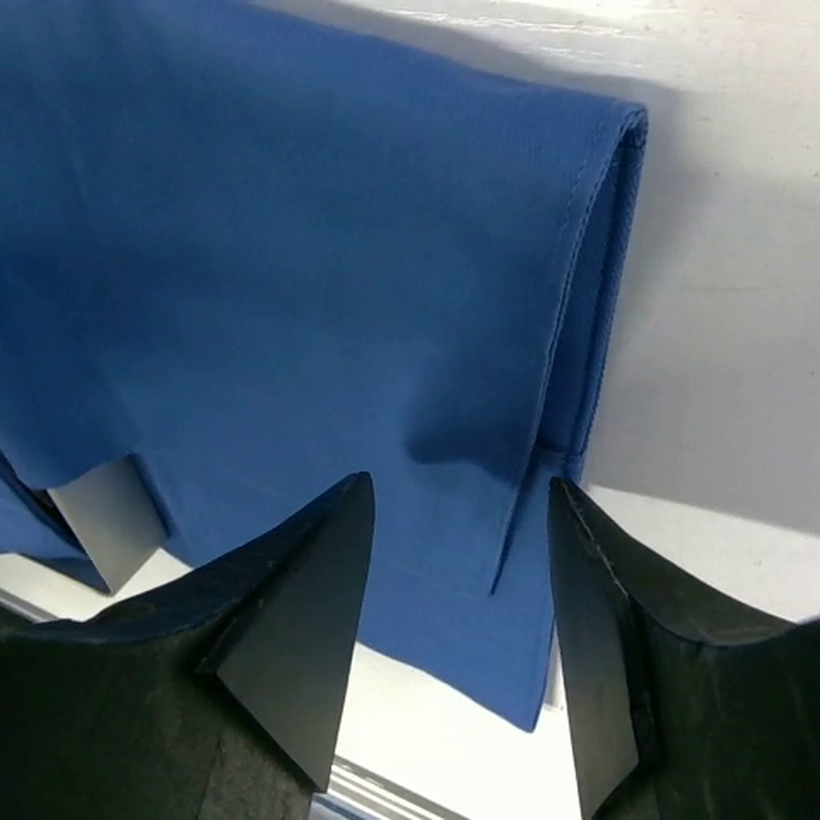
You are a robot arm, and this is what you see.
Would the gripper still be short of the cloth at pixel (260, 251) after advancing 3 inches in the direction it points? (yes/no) no
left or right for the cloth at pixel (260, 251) left
